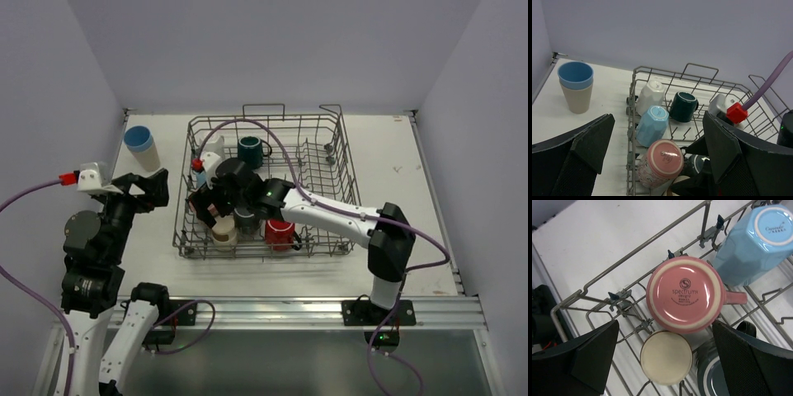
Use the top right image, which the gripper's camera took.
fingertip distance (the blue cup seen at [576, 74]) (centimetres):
41.1
